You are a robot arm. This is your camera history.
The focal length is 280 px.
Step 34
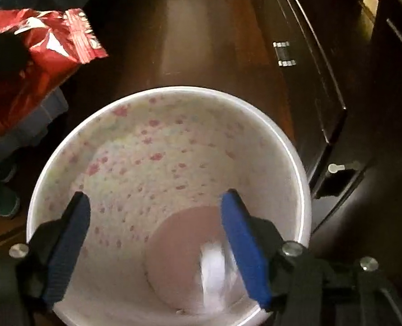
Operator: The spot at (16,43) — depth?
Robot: 8.5 cm
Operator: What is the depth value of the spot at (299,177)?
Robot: 18.2 cm
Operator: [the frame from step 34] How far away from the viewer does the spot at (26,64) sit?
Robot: 9.2 cm
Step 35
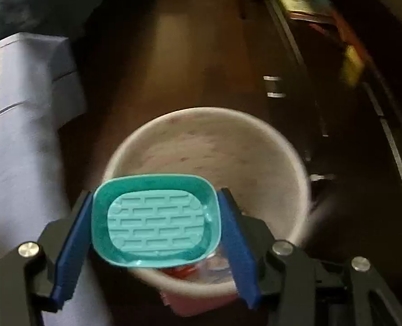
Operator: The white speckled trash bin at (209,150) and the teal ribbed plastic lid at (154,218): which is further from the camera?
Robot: the white speckled trash bin
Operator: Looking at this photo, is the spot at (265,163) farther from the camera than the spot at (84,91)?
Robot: no
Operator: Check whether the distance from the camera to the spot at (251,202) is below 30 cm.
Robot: no
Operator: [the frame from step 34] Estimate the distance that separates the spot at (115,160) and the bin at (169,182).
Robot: 9.8 cm
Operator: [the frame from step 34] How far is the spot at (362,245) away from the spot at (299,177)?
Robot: 13.1 cm
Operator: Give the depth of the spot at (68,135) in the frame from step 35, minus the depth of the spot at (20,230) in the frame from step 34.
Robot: 18.7 cm
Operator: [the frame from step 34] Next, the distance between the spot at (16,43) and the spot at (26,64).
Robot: 1.0 cm
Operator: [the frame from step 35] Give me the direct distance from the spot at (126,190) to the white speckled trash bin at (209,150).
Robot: 28.8 cm
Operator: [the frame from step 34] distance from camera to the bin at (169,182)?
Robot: 36.4 cm
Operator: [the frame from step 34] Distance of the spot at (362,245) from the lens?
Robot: 23.4 cm
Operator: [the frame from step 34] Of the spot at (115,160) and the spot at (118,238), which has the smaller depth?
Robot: the spot at (115,160)
